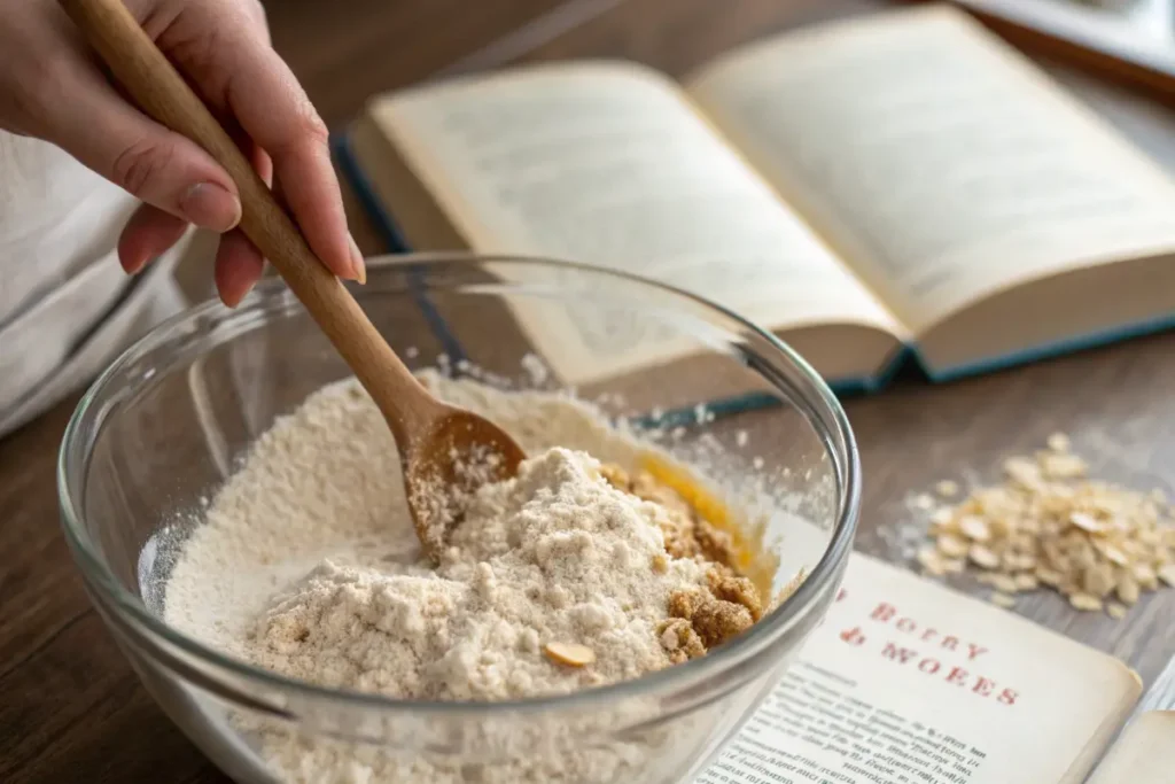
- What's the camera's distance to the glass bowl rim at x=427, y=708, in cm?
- Approximately 55.7 centimeters.
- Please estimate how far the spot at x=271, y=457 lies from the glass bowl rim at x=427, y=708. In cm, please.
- About 22.6 centimeters.
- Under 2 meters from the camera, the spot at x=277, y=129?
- Yep.
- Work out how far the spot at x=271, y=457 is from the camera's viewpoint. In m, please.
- I'd say 0.760 meters.
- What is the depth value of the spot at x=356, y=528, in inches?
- Roughly 29.2 inches from the viewpoint.
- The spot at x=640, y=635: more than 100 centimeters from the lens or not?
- Nope.
